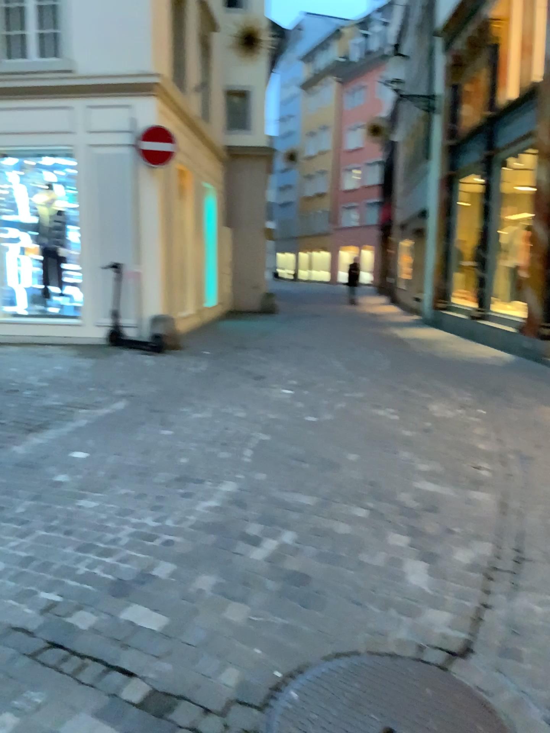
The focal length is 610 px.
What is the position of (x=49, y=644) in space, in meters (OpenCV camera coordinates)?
(-0.76, 0.96, 2.07)

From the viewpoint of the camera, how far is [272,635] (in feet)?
7.07

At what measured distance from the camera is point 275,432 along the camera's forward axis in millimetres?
4469

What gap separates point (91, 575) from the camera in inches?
98.5

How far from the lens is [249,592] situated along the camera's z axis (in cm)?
241

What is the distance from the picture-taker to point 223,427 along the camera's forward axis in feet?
15.1

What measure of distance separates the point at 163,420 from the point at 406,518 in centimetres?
231

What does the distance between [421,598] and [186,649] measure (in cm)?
94

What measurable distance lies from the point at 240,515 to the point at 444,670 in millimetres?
1318

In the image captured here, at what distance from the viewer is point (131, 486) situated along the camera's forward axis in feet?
11.3

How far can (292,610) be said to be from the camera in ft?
7.58

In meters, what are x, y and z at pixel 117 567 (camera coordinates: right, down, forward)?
(-0.66, 0.87, 2.56)

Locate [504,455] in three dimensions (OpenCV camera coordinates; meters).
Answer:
(1.54, 0.65, 4.09)

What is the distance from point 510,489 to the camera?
3.51 meters

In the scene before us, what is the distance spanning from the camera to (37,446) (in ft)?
13.9

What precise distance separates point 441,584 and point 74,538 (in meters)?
1.64

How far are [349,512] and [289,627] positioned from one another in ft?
3.33
